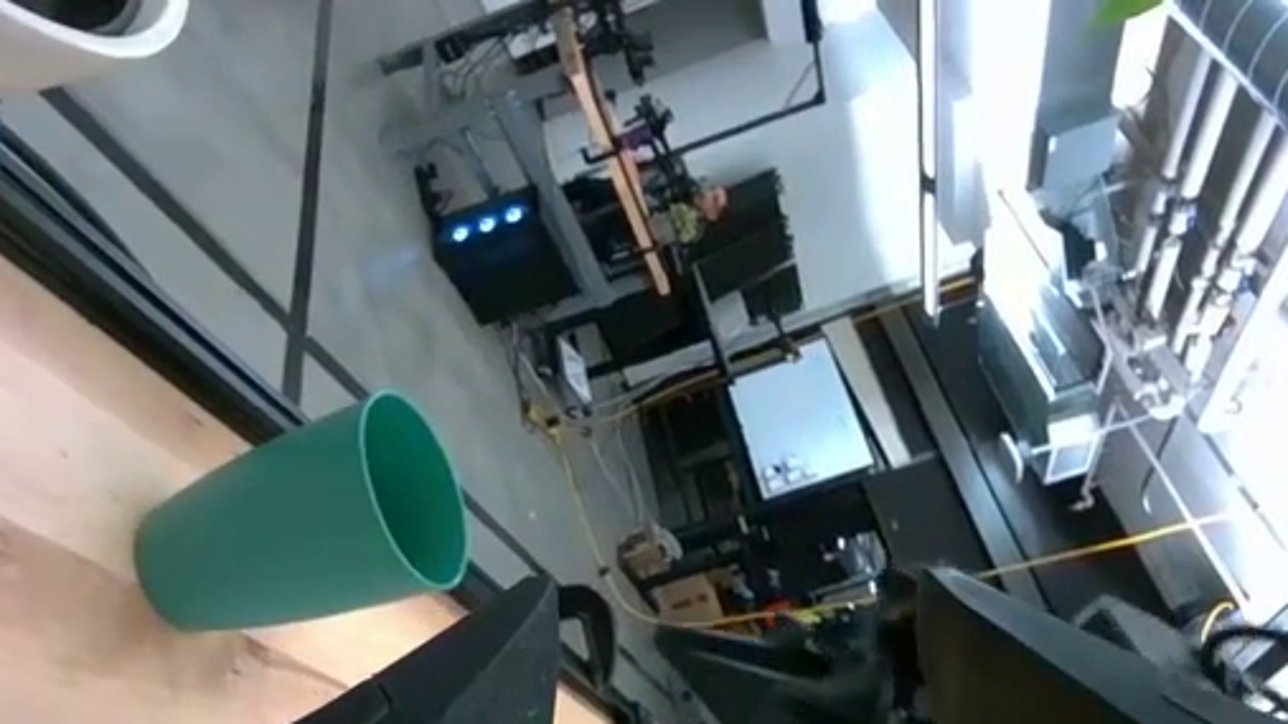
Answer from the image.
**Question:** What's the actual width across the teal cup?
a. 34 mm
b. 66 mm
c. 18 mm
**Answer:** b.

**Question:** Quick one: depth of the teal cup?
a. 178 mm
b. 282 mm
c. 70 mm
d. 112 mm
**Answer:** b.

